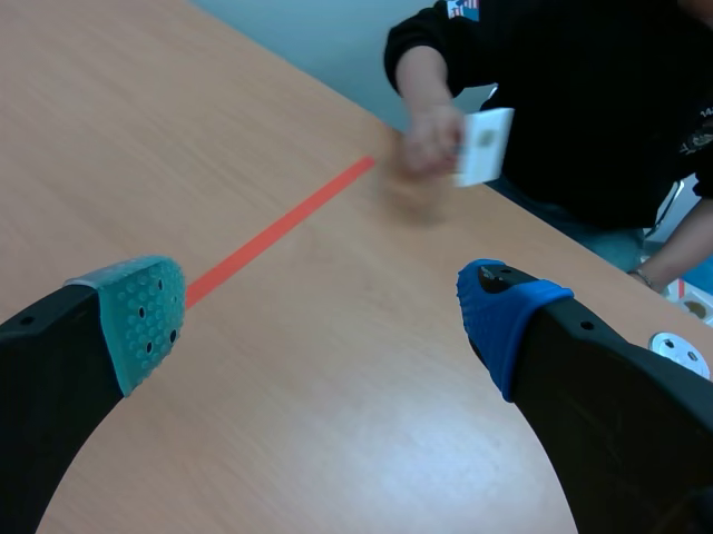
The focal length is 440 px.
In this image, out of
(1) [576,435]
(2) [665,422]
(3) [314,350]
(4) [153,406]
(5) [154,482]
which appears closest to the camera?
(2) [665,422]

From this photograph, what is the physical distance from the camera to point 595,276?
585 mm

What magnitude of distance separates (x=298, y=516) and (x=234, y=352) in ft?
0.488

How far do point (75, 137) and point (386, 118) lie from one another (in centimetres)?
81.1

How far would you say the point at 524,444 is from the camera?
0.413 meters

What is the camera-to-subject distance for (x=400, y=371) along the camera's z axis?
0.429 m

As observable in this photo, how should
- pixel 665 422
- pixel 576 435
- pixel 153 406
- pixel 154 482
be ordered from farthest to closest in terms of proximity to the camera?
pixel 153 406, pixel 154 482, pixel 576 435, pixel 665 422

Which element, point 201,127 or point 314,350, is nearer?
point 314,350

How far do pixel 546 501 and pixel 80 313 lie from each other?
16.58 inches

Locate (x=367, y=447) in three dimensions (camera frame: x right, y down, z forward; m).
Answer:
(0.003, 0.159, 0.377)

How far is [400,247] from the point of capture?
0.528 metres

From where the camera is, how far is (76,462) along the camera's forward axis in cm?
32.1

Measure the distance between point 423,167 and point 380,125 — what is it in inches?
6.99

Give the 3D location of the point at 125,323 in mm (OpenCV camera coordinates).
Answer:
(-58, 14, 105)

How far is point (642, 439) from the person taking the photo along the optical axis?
0.223 ft

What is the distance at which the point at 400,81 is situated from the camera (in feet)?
2.110

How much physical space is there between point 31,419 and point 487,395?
0.415 meters

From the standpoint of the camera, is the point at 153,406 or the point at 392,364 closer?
the point at 153,406

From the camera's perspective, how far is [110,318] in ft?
0.329

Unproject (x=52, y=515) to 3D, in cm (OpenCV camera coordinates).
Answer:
(-21.6, 17.5, 30.0)

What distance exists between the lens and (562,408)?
0.287 ft

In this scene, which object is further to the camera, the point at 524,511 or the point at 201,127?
the point at 201,127
